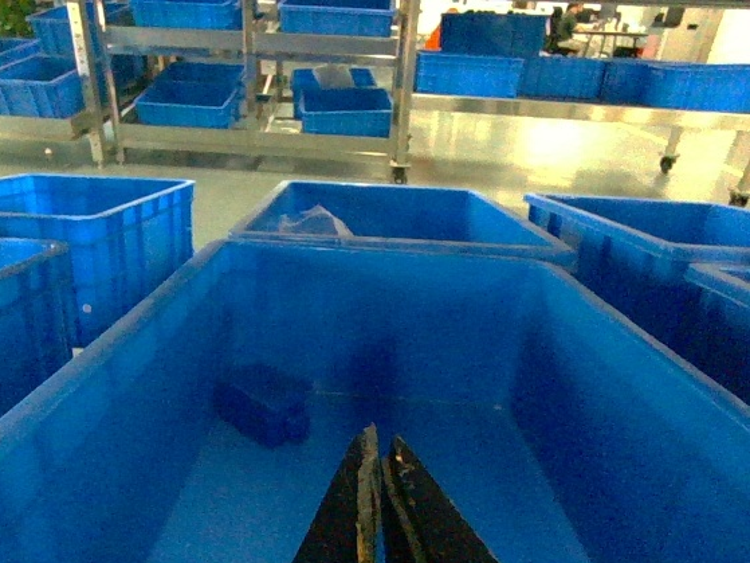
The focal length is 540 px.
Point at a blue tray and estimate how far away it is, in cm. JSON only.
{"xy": [447, 221], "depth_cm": 96.6}
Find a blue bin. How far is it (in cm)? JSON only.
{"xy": [125, 229], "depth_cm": 68.7}
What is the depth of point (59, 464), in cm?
22.7
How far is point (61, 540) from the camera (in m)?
0.23
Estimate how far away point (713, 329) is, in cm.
48.7
